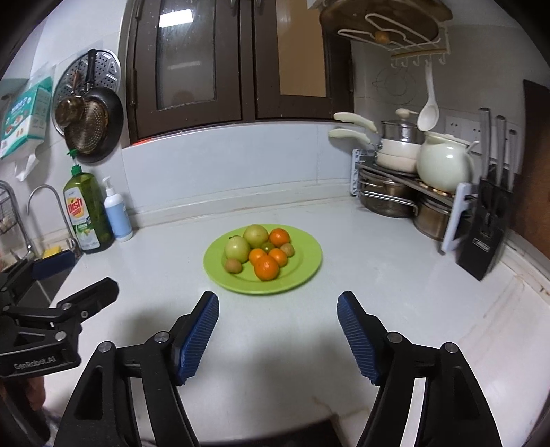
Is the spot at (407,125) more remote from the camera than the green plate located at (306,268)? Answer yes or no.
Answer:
yes
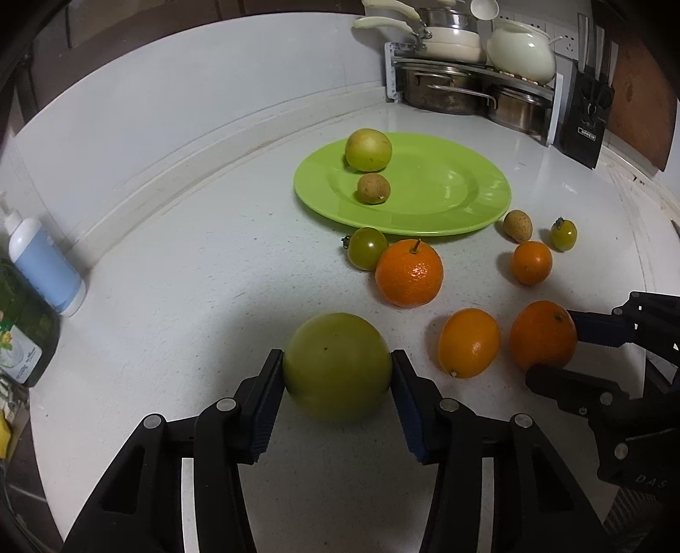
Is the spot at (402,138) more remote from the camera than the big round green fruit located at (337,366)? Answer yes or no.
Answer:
yes
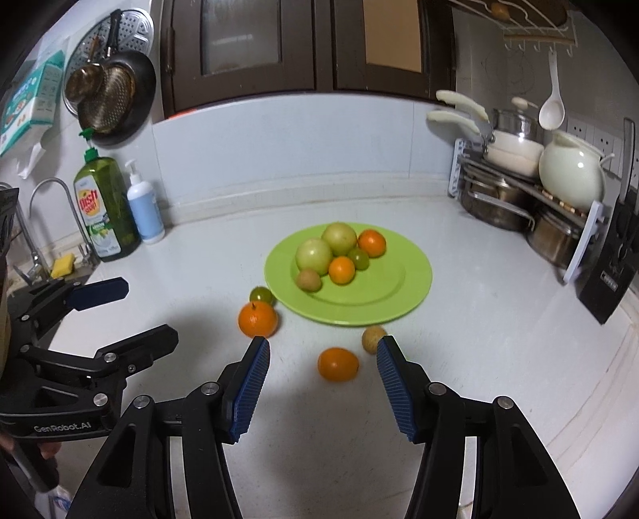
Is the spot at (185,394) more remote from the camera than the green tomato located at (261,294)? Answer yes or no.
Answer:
no
